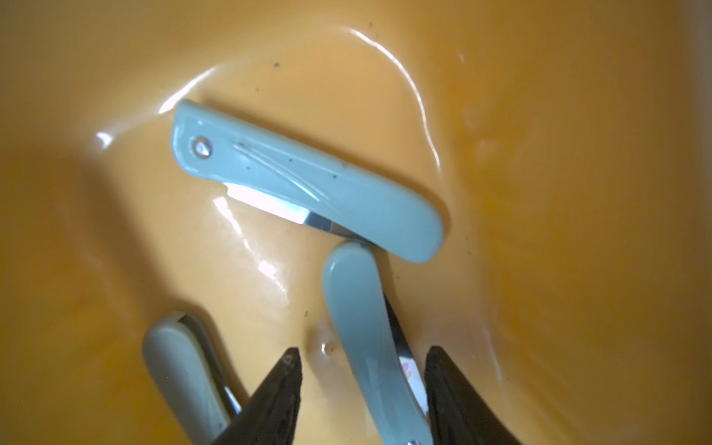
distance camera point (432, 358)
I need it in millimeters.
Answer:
About 90mm
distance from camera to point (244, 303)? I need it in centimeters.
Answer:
About 10.1cm
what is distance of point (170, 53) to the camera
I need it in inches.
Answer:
About 3.2in
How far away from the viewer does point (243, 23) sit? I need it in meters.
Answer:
About 0.083m
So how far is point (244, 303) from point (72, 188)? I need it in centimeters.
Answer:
About 6.9cm
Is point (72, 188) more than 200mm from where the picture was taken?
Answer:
No
